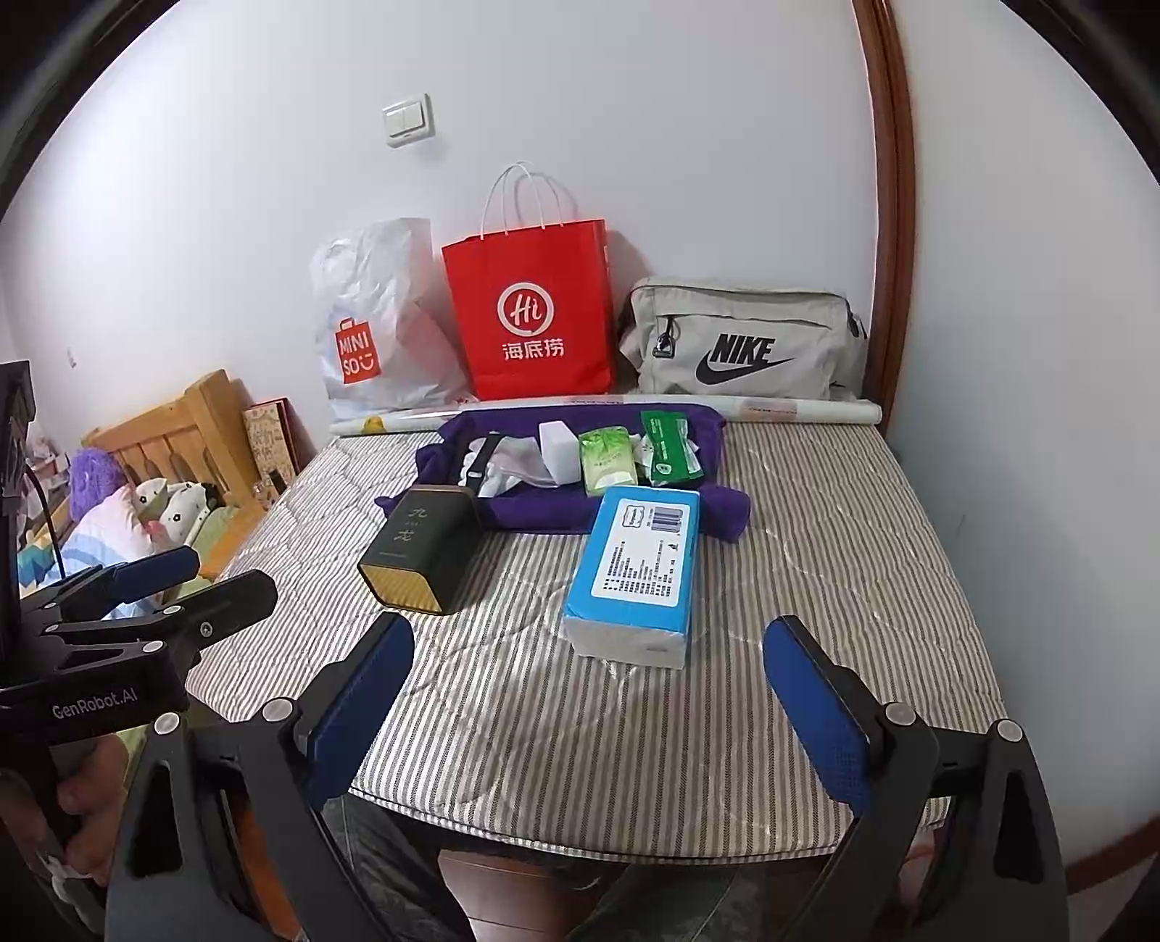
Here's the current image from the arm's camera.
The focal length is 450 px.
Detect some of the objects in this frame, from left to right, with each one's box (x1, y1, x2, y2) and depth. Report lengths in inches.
1. white plastic bag: [311, 219, 471, 420]; 23.7 in
2. white rolled tube: [331, 393, 882, 437]; 23.1 in
3. red paper bag: [335, 318, 381, 385]; 24.0 in
4. dark green box: [358, 485, 482, 614]; 14.3 in
5. purple cloth: [376, 404, 750, 542]; 16.3 in
6. red paper bag: [442, 200, 613, 400]; 23.9 in
7. small white box: [539, 420, 582, 486]; 19.0 in
8. blue white box: [562, 486, 699, 668]; 12.4 in
9. green tissue pack: [579, 426, 638, 496]; 18.5 in
10. beige nike bag: [621, 278, 866, 399]; 23.1 in
11. green tissue pack: [641, 410, 703, 487]; 18.4 in

